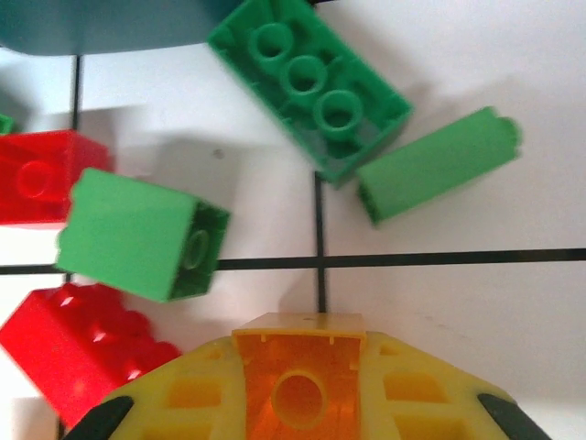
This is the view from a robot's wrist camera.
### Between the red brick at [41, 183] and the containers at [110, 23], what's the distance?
They're about 6.0cm apart.

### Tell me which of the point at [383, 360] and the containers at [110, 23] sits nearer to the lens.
The point at [383, 360], I think.

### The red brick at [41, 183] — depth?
It's 12.3cm away.

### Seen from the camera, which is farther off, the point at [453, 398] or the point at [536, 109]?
Farther: the point at [536, 109]

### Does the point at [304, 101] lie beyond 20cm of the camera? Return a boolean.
false

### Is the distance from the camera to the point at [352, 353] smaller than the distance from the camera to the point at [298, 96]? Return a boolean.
true

